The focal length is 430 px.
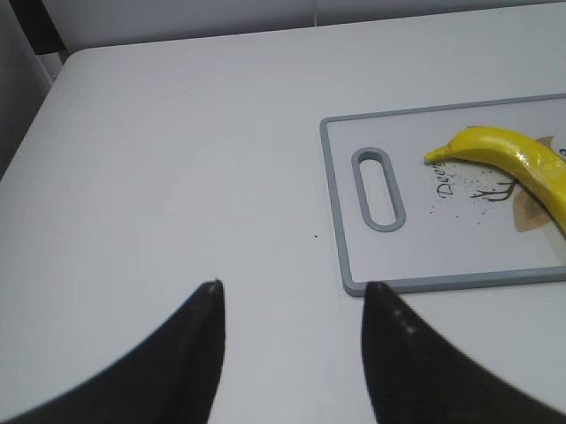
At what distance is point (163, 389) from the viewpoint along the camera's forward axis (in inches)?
3.31

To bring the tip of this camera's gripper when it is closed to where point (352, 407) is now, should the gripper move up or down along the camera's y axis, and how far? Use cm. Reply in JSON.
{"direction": "down", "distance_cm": 11.7}

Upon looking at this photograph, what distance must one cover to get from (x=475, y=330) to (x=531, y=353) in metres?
0.040

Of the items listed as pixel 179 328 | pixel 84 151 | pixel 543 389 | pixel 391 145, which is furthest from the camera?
pixel 84 151

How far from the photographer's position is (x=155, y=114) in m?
0.562

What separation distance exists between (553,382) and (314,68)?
0.438 m

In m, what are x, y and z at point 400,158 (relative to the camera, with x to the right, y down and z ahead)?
(0.121, -0.043, 0.457)

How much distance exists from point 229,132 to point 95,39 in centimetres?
33.2

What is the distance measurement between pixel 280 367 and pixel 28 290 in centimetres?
25.3

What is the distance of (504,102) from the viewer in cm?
49.1

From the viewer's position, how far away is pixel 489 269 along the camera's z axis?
1.195 ft

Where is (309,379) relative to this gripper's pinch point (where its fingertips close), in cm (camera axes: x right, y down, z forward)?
(1.6, 10.3, 20.9)

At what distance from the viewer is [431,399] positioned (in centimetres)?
8.4

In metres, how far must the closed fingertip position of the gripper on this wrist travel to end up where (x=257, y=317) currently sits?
0.256

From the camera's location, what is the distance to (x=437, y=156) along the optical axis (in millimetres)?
437

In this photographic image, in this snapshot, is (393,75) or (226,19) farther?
(226,19)

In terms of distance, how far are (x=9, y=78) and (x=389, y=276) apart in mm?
594

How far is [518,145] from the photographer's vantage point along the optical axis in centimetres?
40.7

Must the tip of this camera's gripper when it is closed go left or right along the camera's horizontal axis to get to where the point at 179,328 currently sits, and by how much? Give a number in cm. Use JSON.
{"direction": "left", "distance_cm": 2.5}

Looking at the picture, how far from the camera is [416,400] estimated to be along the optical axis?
0.303 feet

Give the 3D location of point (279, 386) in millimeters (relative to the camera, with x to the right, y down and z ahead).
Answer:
(-4, 141, 328)

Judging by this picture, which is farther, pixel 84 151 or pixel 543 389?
pixel 84 151

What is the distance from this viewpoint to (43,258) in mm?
433

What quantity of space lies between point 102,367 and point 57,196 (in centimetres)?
46.8

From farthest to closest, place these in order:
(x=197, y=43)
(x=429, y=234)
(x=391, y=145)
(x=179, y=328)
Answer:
(x=197, y=43)
(x=391, y=145)
(x=429, y=234)
(x=179, y=328)

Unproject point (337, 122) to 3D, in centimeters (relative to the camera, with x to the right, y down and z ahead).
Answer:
(6.1, -9.0, 50.6)

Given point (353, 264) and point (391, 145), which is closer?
point (353, 264)
